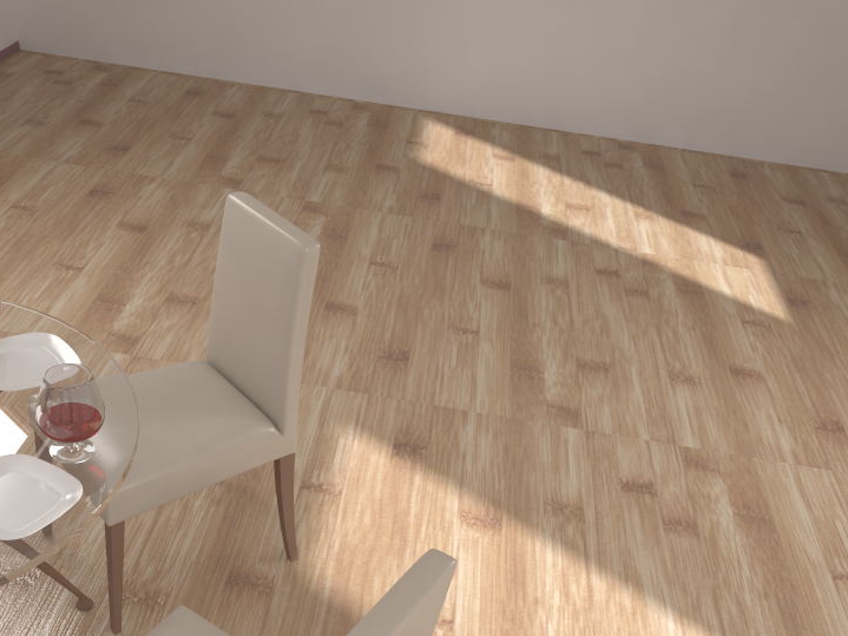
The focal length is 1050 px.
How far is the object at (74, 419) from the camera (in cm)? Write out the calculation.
Edge pixels: (70, 363), (70, 463)
Real size ≈ 20.1 cm
Size in the image = 463 − 363 = 100 px
Distance = focal length × real size / size in the image = 1050 × 20.1 / 100 = 211.1 cm
